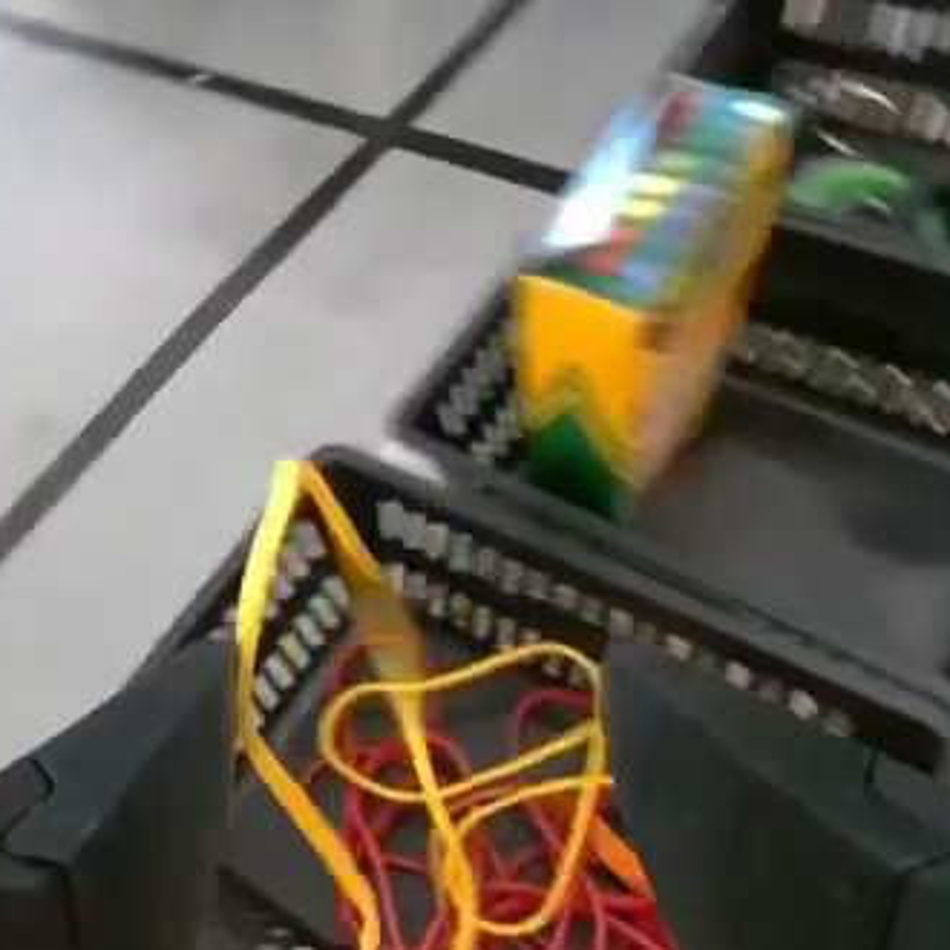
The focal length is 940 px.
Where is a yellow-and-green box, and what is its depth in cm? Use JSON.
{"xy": [646, 274], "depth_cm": 18.7}
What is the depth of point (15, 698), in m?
1.405
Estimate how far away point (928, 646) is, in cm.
22.9
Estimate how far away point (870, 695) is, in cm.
17.8
